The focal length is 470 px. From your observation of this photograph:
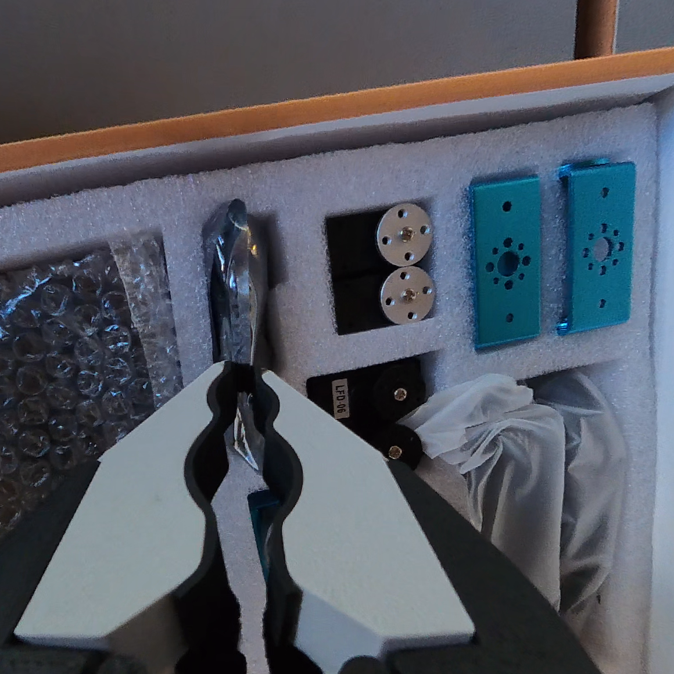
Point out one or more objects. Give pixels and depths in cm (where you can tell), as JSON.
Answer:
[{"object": "orange box", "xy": [236, 117], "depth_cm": 14.4}, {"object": "crumpled white bag", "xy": [538, 462], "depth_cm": 19.2}, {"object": "shiny clear packet", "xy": [236, 286]}]

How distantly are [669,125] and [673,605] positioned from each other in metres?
0.186

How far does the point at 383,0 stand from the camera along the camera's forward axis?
0.800ft

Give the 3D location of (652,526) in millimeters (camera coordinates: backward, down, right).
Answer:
(-214, 84, 130)

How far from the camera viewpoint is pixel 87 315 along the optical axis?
0.147 metres

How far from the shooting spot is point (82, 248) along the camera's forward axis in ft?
0.466

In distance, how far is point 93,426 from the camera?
0.145m

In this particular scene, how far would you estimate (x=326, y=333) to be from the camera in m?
0.170

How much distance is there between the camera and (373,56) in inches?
9.58

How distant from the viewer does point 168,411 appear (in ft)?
0.342

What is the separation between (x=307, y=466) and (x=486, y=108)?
0.436 feet

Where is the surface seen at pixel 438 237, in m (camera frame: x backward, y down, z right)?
(-0.183, -0.031, 0.033)

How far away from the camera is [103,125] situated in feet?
0.683

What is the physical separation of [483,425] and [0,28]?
0.250 metres

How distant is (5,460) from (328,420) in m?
0.116
